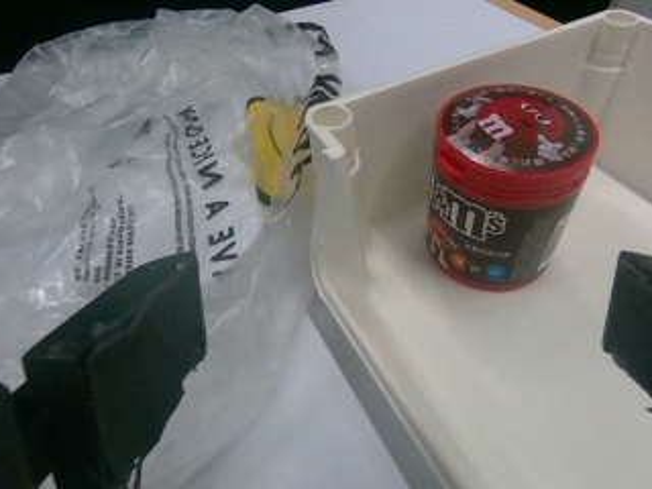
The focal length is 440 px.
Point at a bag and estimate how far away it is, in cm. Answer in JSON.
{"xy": [88, 174], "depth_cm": 24.9}
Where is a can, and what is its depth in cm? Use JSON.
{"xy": [506, 192], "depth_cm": 16.6}
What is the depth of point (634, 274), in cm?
8.2
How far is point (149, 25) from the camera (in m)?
0.33
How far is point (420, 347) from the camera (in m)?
0.20
